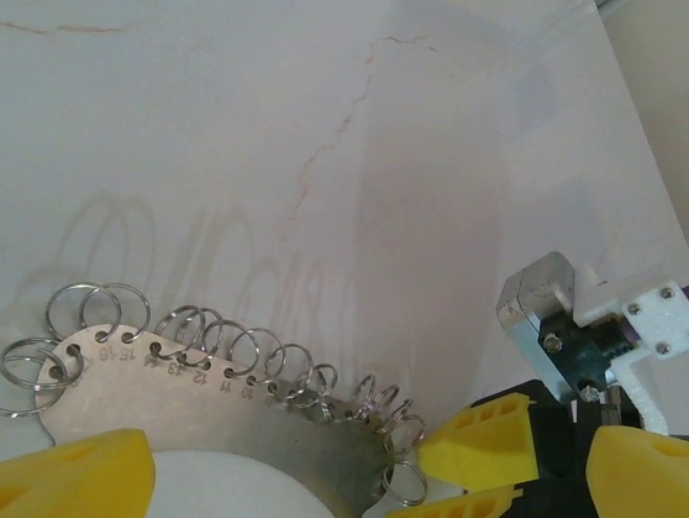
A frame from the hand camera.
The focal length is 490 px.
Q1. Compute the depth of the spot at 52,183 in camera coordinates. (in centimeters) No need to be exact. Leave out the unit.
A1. 18

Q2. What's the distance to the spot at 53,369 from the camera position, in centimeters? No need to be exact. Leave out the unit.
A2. 16

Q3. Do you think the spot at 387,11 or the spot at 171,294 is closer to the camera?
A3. spot at 171,294

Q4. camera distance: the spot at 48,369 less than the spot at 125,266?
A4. Yes.

